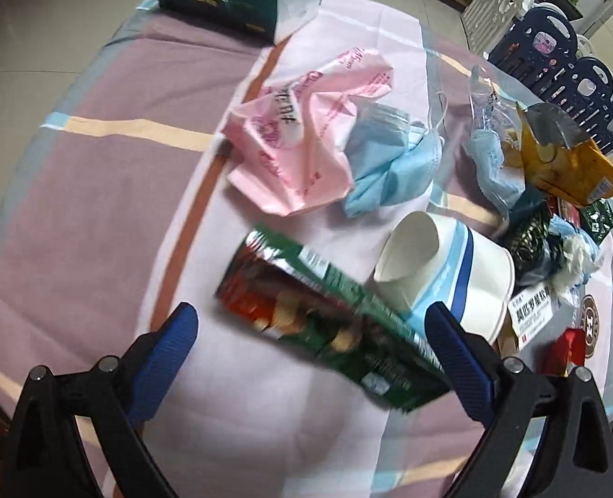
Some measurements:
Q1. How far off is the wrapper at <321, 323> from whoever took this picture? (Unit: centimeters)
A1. 13.2 centimeters.

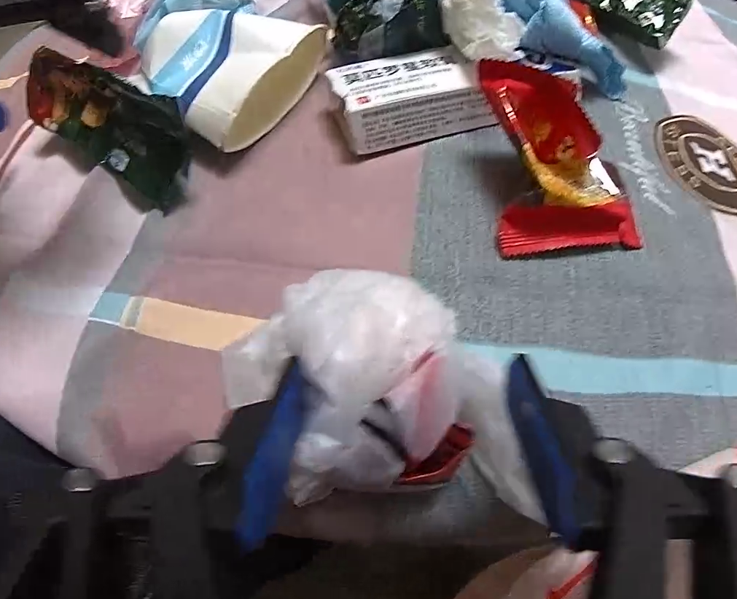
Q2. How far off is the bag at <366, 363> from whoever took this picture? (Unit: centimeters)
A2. 10.8 centimeters.

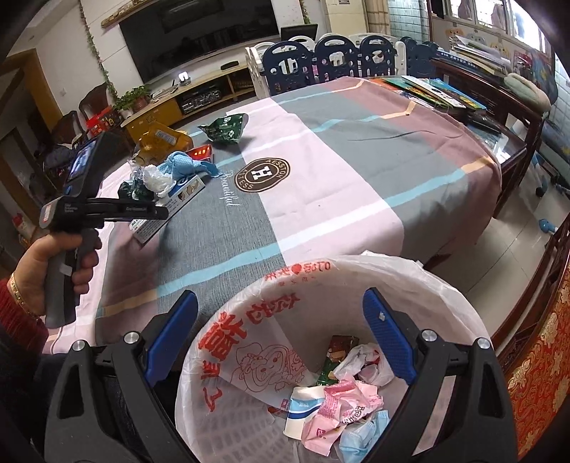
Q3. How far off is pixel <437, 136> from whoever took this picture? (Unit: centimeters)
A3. 28.6 centimeters.

